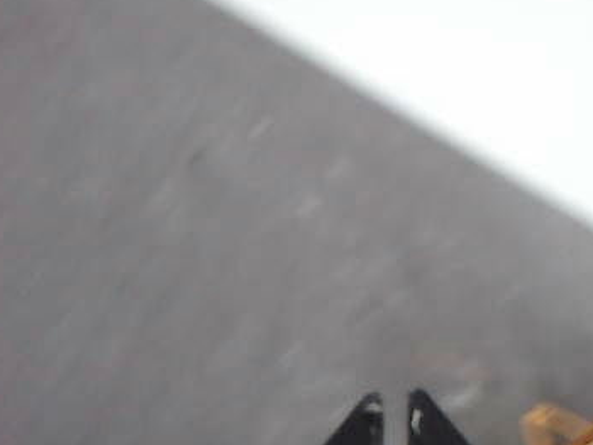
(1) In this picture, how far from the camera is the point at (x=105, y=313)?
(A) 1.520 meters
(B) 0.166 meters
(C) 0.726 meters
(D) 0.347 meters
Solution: D
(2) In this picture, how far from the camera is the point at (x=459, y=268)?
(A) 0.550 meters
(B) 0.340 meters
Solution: A
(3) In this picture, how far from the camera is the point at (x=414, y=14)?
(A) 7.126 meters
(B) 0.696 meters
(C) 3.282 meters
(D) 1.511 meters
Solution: B
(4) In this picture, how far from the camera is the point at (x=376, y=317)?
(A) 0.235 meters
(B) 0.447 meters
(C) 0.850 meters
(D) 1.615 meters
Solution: B
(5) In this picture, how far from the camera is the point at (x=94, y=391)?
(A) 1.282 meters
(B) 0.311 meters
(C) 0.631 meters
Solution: B
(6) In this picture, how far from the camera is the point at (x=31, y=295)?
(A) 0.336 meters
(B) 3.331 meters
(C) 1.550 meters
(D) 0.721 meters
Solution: A
